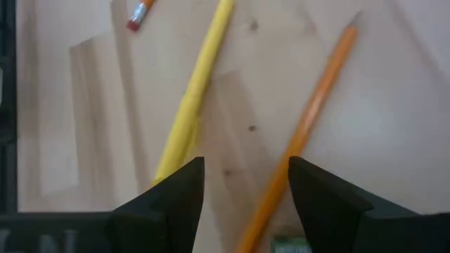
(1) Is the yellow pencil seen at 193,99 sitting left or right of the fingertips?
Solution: Left.
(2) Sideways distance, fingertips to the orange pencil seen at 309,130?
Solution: Right by 34mm.
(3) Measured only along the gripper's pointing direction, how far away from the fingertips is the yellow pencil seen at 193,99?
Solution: 40mm.
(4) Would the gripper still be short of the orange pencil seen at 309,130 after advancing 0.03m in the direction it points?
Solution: No.
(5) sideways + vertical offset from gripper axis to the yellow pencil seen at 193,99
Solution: Left by 32mm and up by 23mm.
